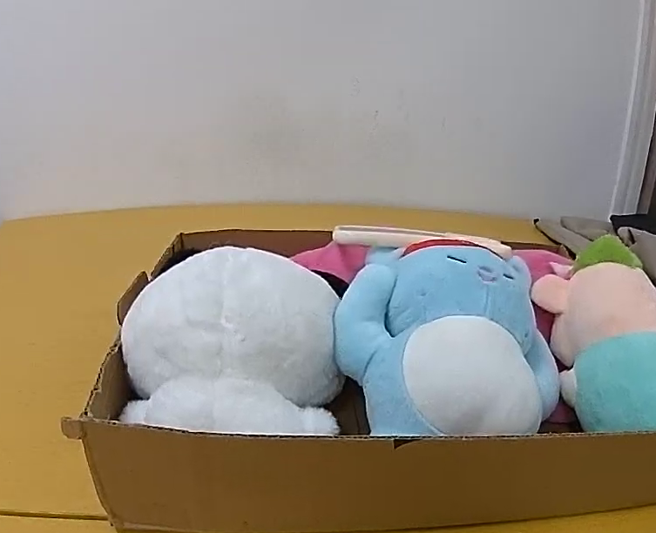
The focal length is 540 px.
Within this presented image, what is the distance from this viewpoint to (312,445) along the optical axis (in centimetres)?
26.1

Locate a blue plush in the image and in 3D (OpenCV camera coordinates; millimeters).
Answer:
[437,345], at (67, 47, 321)

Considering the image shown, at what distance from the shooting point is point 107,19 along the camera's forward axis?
0.87 metres

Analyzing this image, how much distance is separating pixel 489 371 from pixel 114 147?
0.87 m

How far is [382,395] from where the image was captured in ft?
1.06

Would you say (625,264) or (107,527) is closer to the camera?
(107,527)

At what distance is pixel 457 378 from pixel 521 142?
85.2 centimetres

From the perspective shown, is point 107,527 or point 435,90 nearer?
point 107,527

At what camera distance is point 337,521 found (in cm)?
28.9

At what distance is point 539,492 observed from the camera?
295 millimetres

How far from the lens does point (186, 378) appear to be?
0.31 m

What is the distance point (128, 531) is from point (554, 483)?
27.2 centimetres

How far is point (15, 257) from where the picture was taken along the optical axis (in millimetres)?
764

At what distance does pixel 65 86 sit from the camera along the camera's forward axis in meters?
0.90

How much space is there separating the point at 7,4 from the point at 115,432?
980 mm

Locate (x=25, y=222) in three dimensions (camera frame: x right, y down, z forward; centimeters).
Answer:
(-59.9, -12.0, 95.7)

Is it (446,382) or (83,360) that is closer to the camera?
(446,382)

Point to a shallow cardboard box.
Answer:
[394, 484]

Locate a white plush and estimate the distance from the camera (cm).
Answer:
(228, 336), 31.2 cm

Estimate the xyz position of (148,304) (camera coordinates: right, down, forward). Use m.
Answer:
(-0.116, 0.021, 0.334)

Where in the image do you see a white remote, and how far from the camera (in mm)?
[402, 236], 417 mm
